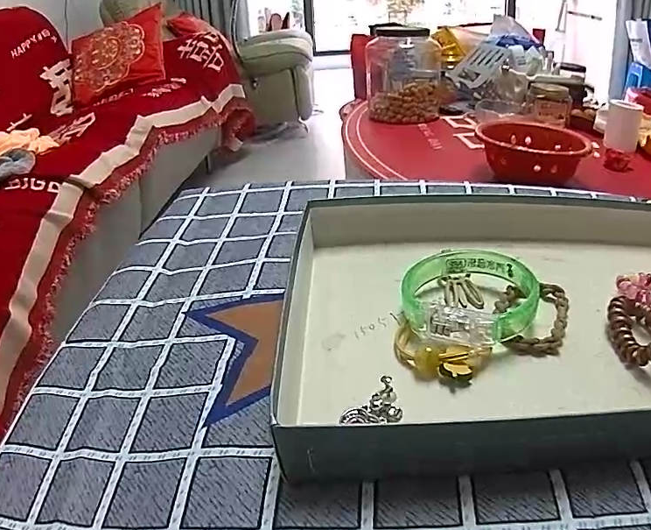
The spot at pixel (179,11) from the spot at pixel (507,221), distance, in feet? 9.6
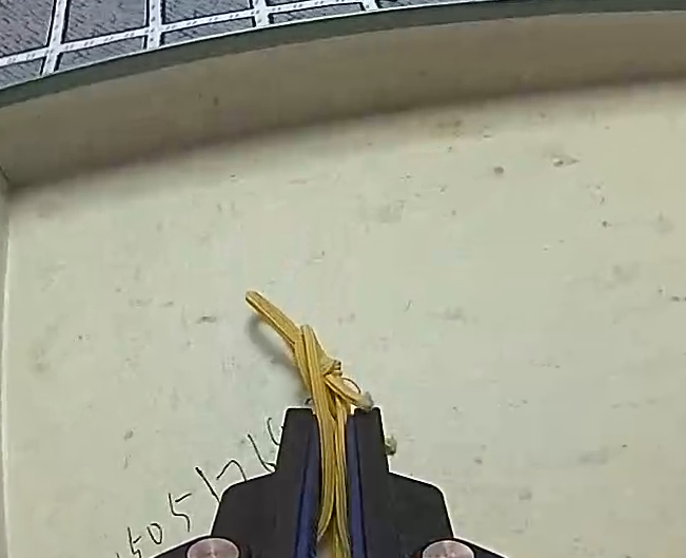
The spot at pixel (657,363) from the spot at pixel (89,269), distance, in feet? 0.5
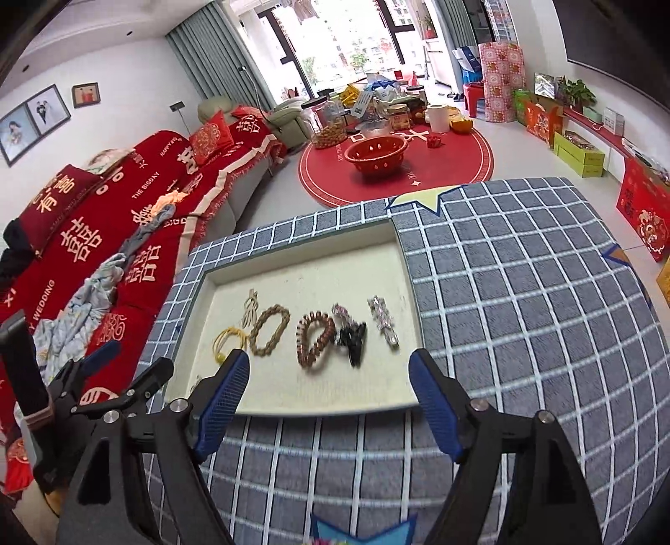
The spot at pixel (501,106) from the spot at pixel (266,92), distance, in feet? 8.6
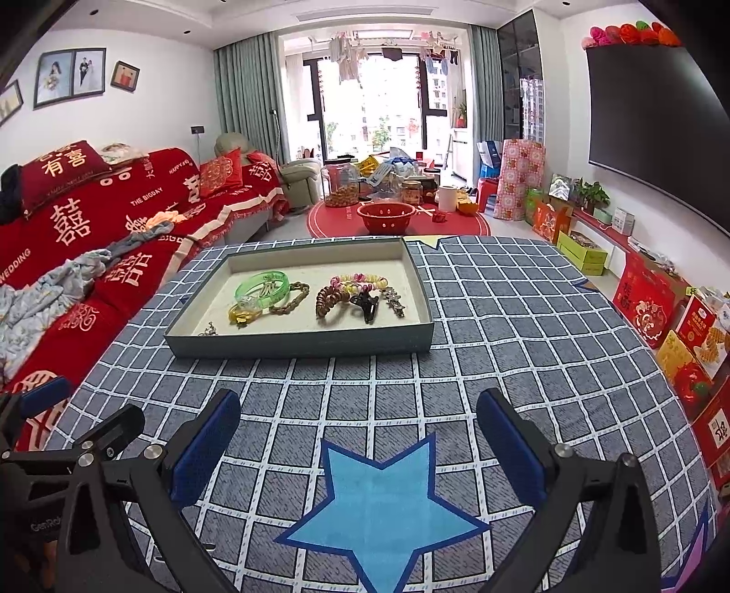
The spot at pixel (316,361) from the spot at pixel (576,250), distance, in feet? 6.4
